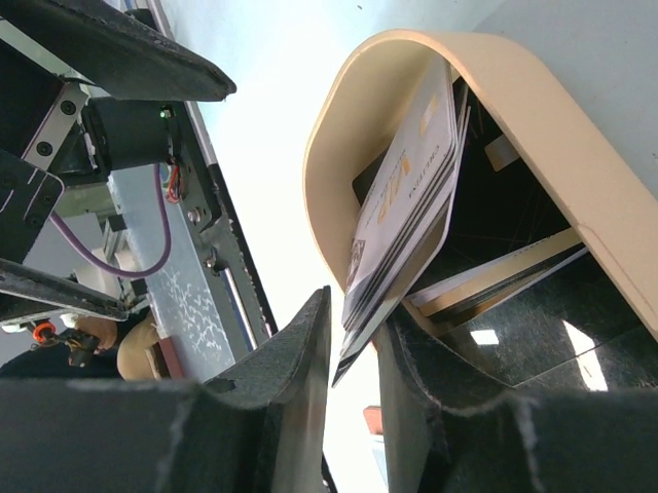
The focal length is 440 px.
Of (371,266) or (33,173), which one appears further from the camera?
(33,173)

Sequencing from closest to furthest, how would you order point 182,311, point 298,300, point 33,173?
point 33,173 < point 298,300 < point 182,311

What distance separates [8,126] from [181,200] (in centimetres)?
27.9

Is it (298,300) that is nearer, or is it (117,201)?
(298,300)

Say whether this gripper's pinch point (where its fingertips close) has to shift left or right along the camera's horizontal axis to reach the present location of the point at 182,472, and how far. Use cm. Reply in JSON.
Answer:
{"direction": "left", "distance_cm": 1.9}

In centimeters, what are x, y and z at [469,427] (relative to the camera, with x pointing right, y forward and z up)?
(1.3, 4.1, -1.7)

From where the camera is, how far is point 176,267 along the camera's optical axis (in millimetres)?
590

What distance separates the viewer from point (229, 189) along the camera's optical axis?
0.371 meters

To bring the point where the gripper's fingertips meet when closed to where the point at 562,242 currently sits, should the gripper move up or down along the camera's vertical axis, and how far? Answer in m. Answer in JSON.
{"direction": "up", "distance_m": 0.018}

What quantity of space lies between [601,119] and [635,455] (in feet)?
0.390

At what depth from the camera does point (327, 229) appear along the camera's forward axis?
187mm

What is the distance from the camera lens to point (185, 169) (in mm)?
418

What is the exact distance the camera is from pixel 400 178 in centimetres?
13.7

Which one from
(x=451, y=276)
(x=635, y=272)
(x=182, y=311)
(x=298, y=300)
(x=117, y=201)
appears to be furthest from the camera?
(x=117, y=201)

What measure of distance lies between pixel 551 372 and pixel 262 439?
0.381 ft

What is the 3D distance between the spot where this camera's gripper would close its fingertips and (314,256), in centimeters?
13.7

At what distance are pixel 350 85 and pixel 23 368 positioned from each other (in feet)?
4.342

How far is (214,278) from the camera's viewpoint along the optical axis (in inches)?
18.17

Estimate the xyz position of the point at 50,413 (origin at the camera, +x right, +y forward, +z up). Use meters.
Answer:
(-0.020, 0.033, -0.012)

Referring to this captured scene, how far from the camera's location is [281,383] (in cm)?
7.4

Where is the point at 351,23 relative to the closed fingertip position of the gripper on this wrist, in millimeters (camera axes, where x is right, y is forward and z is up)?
(1, 46, 116)

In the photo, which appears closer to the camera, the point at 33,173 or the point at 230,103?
the point at 33,173

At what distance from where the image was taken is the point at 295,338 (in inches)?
3.90

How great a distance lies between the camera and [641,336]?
4.22 inches

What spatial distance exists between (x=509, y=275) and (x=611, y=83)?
6.1 cm

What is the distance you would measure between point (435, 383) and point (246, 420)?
40 millimetres

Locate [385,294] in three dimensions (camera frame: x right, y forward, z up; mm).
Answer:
(16, 122, -13)
